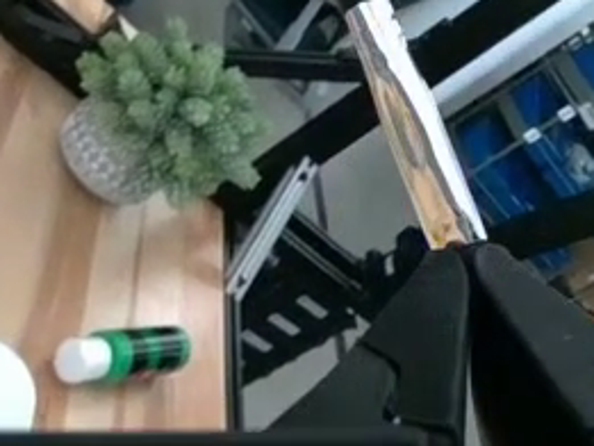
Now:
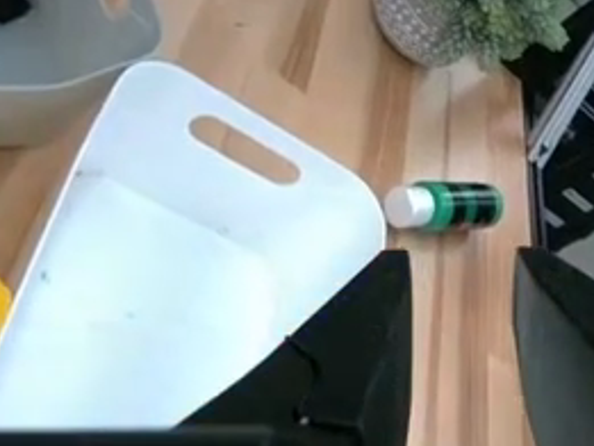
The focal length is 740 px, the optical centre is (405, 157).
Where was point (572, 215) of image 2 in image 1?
[279, 339]
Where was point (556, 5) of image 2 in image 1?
[246, 146]
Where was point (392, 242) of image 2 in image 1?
[57, 401]
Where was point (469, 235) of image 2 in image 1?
[154, 382]
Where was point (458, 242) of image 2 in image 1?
[141, 390]
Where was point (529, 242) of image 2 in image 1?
[224, 379]
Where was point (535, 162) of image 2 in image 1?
[233, 295]
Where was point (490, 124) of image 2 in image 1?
[187, 257]
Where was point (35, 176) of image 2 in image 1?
out of view
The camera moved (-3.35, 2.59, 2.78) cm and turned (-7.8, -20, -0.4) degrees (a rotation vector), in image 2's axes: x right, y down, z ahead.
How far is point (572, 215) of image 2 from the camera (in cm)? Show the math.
Same point in image 1: (279, 339)
Lens distortion: small
With the camera's turn undone = (279, 339) rotated by (7.8, 20, 0.4) degrees = (539, 234)
Parallax in x = 539 - 572 = -33 px
Pixels from centre = 539 - 405 = 134 px
Depth = (focal length * move right - pixels from centre * move ahead) / parallax = (740 * (-3.35) - 134 * 2.78) / (-33) = (-2479 - 372.52) / (-33) = -2851.52 / (-33) = 86.4 cm
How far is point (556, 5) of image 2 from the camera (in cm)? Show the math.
Same point in image 1: (246, 146)
Lens distortion: small
With the camera's turn undone = (246, 146) rotated by (7.8, 20, 0.4) degrees = (508, 44)
Parallax in x = 508 - 556 = -48 px
Pixels from centre = 508 - 405 = 103 px
Depth = (focal length * move right - pixels from centre * move ahead) / parallax = (740 * (-3.35) - 103 * 2.78) / (-48) = (-2479 - 286.34) / (-48) = -2765.34 / (-48) = 57.6 cm
